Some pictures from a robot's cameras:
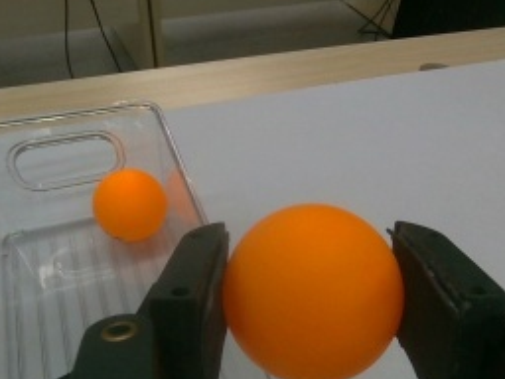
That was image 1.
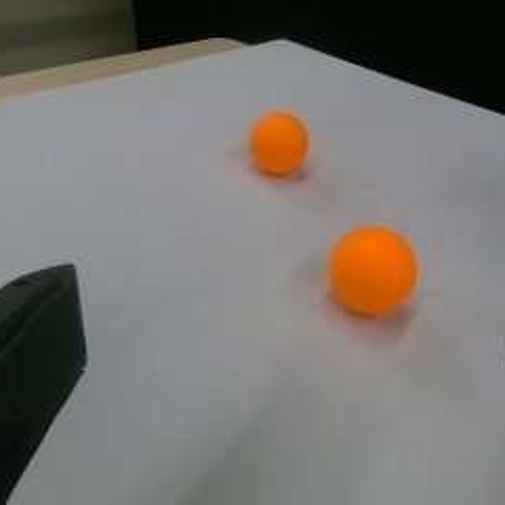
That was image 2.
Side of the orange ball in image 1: left.
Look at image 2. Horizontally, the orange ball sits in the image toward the right.
